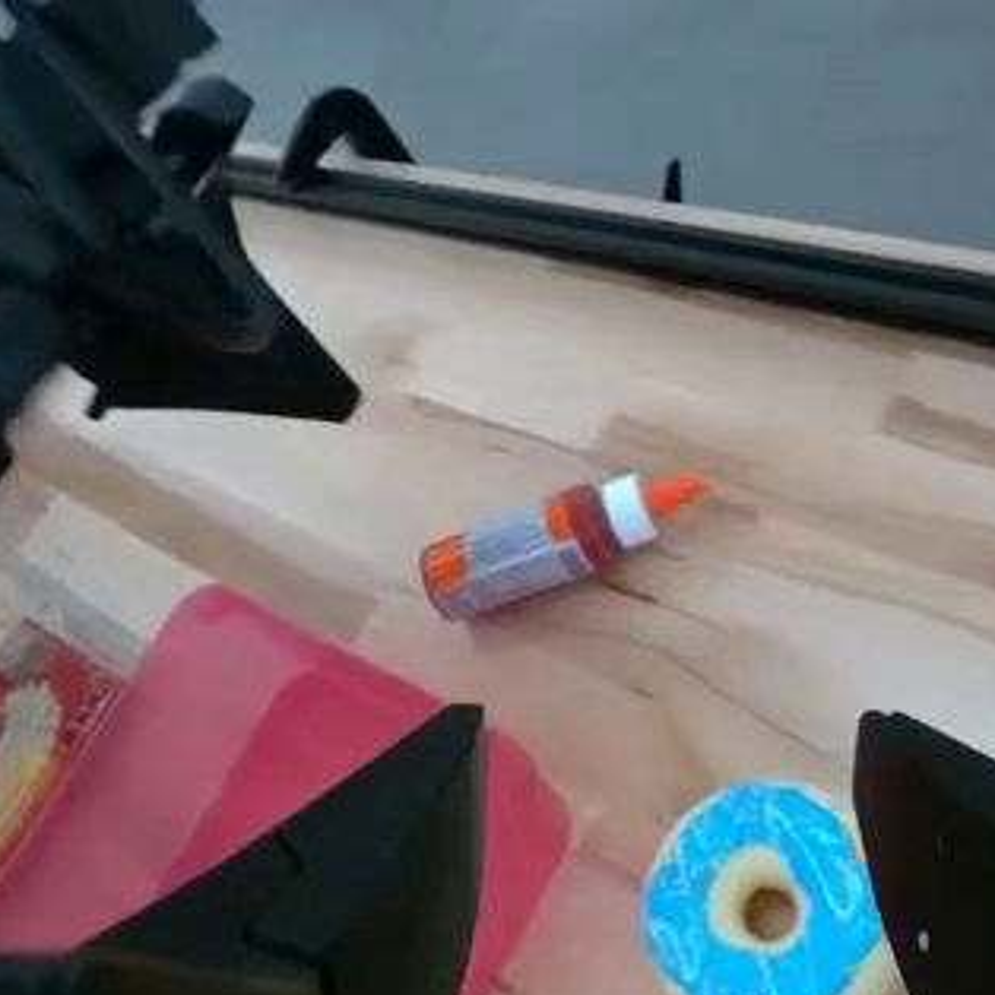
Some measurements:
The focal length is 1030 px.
Q1. Moving the blue donut toward the food-colour bottle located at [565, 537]: is that a move to the left or to the right in this view?
a: right
b: left
A1. b

Q2. Is the food-colour bottle too wide to fit between the fingers when they open to 5 cm?
a: No
b: Yes
A2. a

Q3. To get to the pink tray located at [255, 714] in this view, which way must the blue donut slide, left or right?
a: right
b: left
A3. b

Q4. If someone slid the pink tray located at [255, 714] over to the food-colour bottle, would it travel up or down in the frame?
a: down
b: up
A4. b

Q5. Picture-wise, does getting the blue donut to the food-colour bottle require moving it down or up?
a: down
b: up
A5. b

